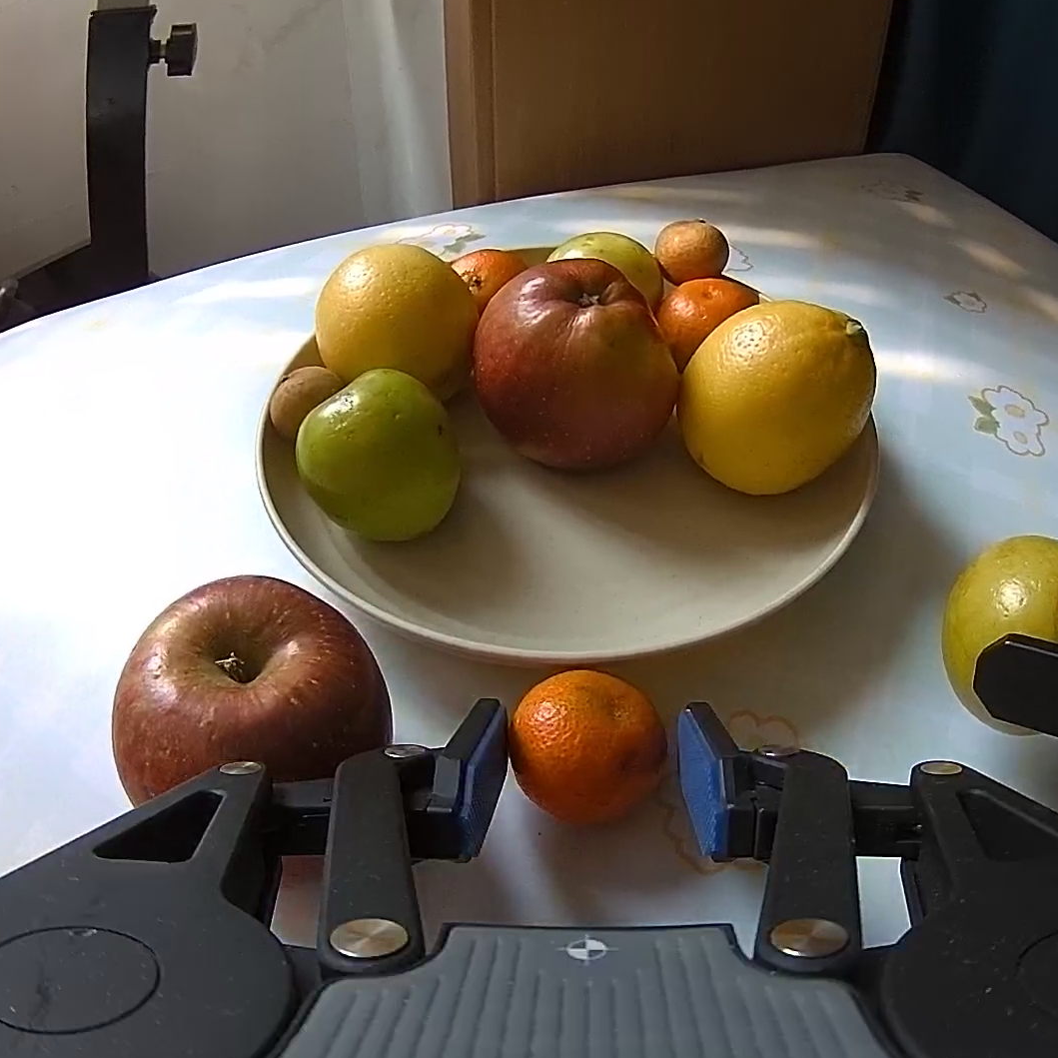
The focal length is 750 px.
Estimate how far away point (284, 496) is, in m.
0.204
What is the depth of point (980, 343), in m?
0.317
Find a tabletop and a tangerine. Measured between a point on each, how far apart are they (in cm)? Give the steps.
Tabletop: pixel (1053, 346), depth ~ 32.3 cm
Tangerine: pixel (588, 745), depth ~ 13.7 cm
Offset in the image plane ~ 27.8 cm
Depth offset = 32.3 - 13.7 = 18.6 cm
Distance = sqrt(offset in the image plane**2 + depth offset**2) = sqrt(27.8**2 + 18.6**2) = 33.4 cm
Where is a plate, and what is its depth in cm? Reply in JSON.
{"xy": [504, 605], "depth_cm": 20.6}
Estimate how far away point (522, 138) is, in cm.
41.2
